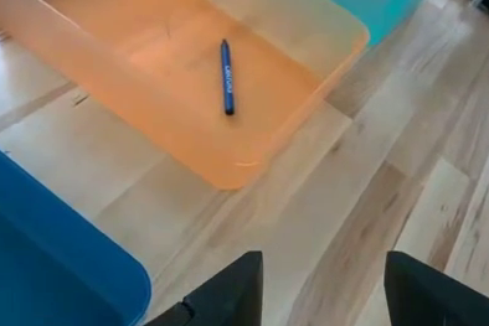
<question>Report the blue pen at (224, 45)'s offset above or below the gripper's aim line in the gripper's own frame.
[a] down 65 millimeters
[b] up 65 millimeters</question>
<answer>b</answer>
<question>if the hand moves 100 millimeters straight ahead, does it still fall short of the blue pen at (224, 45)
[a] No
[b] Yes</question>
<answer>b</answer>
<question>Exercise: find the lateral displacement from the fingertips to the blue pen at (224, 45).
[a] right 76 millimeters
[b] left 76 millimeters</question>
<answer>b</answer>
